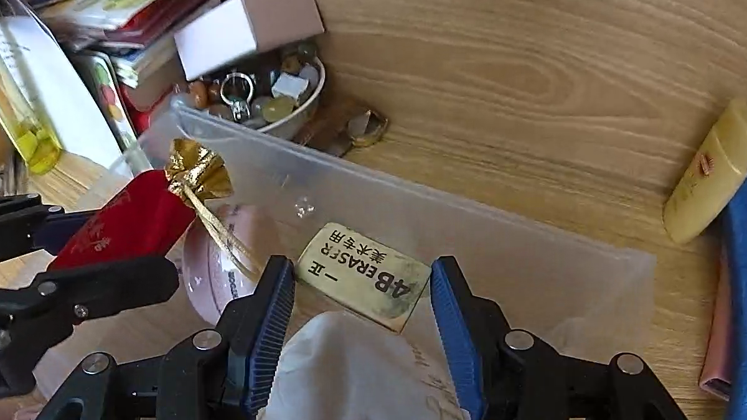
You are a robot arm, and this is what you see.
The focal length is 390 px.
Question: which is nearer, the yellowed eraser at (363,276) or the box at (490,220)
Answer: yellowed eraser

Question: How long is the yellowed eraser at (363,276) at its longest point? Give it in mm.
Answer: 40

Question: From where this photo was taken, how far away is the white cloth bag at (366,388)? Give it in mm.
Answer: 106

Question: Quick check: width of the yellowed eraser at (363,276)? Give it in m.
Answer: 0.023

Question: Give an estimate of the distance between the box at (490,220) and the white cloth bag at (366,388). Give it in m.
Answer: 0.077

